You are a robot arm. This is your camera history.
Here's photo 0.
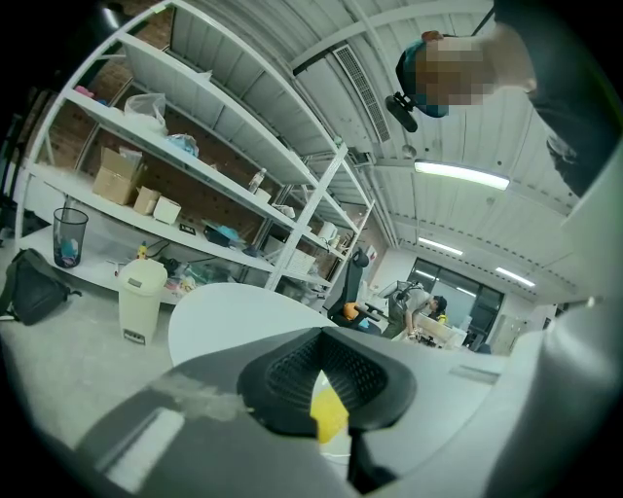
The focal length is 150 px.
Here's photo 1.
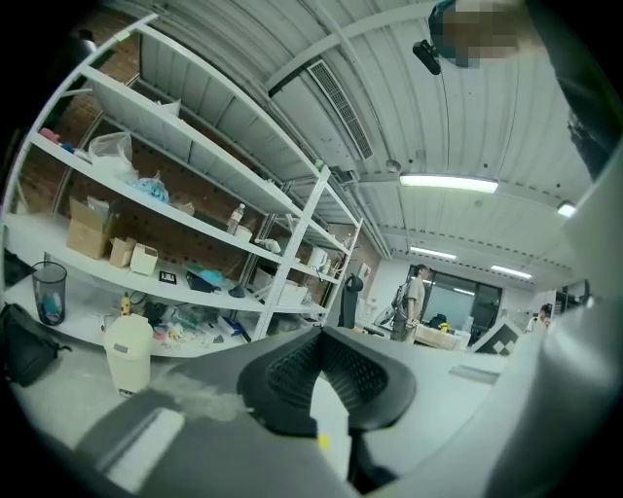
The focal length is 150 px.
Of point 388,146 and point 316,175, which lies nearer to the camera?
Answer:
point 316,175
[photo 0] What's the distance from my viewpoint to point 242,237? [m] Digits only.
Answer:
1.52
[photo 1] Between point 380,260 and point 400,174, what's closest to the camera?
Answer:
point 400,174
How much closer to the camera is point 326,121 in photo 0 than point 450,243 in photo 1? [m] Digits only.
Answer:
1.01
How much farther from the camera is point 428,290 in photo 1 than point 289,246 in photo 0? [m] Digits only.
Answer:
2.61
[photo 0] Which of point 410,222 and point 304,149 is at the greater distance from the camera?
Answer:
point 410,222
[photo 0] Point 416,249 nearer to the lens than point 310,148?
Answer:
nope
